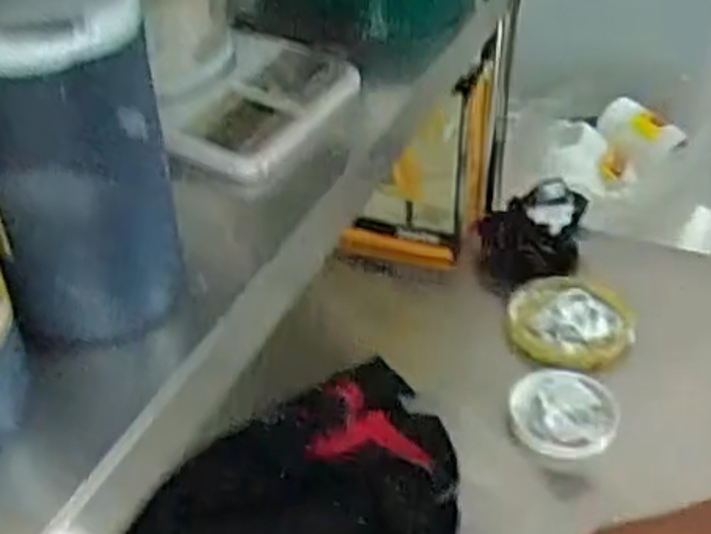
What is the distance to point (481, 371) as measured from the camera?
110.5cm

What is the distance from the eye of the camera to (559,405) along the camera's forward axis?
0.83m

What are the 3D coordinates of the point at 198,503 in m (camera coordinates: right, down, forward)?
(-0.115, 0.174, 0.698)

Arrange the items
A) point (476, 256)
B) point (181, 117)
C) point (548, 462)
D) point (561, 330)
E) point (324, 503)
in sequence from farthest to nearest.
point (476, 256), point (561, 330), point (548, 462), point (324, 503), point (181, 117)

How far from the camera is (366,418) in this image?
805mm

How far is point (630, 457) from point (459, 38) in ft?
1.36

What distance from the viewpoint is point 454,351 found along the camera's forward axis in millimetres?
1091

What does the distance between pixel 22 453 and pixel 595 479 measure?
517 millimetres

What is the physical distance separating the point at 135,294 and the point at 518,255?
1.944 feet

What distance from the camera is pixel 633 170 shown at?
5.055ft

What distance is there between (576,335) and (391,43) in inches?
13.08

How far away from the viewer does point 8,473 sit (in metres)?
0.47

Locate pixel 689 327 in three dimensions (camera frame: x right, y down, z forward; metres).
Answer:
(0.385, 0.070, 1.091)

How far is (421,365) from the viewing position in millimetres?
1101

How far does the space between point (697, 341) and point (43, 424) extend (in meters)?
0.83

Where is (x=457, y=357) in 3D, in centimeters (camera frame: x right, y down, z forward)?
(11.8, 10.4, 109.5)

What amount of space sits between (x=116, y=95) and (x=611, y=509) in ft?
1.87

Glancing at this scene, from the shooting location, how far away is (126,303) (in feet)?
1.63

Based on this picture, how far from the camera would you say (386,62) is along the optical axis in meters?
0.91

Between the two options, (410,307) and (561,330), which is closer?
(561,330)

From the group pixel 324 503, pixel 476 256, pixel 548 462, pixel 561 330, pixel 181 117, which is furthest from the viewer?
pixel 476 256

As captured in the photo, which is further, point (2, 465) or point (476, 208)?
point (476, 208)
